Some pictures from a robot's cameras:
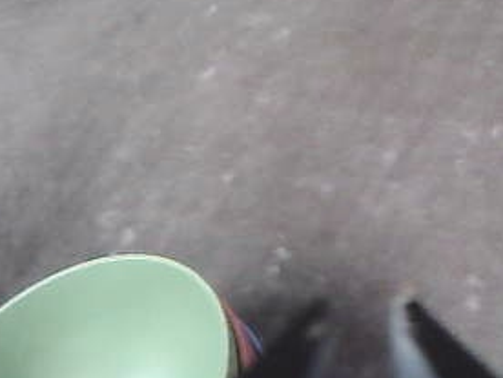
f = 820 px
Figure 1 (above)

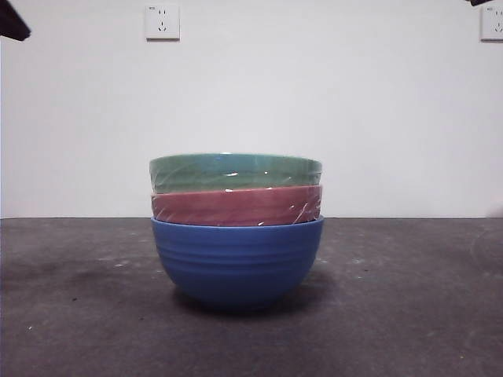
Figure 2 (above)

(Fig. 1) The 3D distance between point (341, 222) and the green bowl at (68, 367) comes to 17.1 centimeters.
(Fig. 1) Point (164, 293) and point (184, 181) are 19.3 centimeters apart.
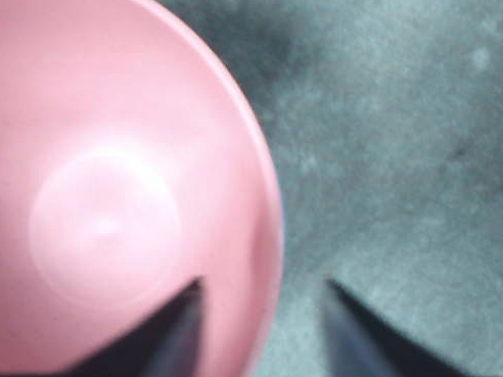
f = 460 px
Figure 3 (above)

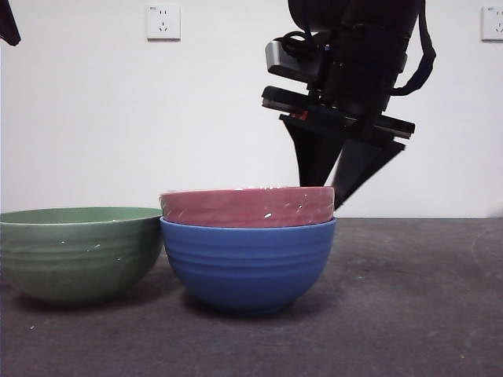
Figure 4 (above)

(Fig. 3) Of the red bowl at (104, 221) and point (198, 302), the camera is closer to point (198, 302).
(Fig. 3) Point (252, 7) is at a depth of 20.8 centimeters.
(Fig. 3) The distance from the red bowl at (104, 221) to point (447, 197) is 15.3 centimeters.
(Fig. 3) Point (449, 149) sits 20.4 centimeters from the camera.
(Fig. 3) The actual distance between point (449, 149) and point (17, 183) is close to 18.6 centimeters.
